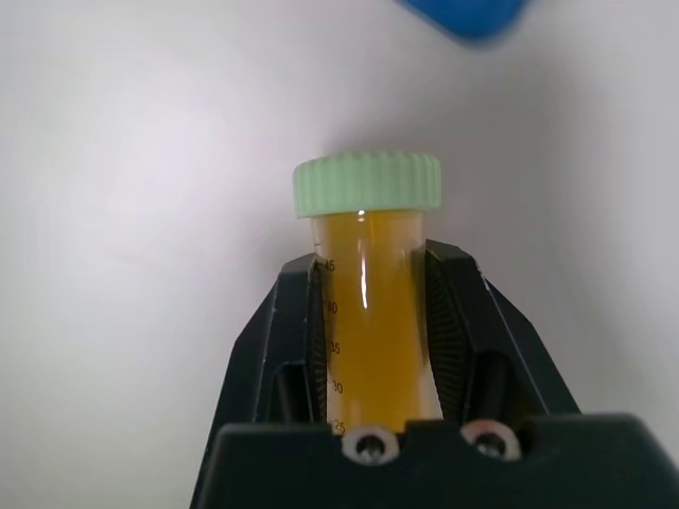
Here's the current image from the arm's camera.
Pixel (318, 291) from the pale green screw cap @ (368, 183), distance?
0.025 metres.
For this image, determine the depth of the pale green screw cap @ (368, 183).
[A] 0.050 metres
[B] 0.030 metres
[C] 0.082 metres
C
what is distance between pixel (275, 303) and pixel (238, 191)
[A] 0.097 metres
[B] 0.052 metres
B
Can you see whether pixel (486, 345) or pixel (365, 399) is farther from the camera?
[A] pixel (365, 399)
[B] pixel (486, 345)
A
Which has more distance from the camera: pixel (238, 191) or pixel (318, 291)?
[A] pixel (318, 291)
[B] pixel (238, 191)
B
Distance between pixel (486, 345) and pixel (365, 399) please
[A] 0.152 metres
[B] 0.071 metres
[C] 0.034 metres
C
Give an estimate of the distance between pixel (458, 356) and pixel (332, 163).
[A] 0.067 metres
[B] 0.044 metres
B
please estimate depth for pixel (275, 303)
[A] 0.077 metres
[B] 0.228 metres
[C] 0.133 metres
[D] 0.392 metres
A
